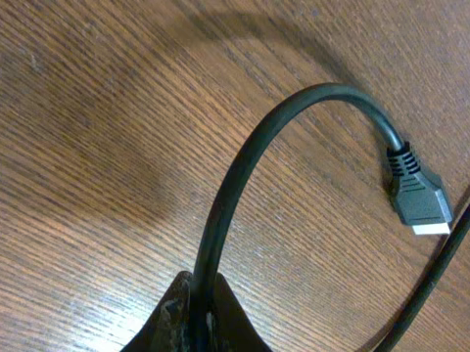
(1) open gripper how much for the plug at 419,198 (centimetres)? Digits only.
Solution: 2.4
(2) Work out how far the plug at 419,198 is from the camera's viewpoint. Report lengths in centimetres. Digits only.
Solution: 14.9
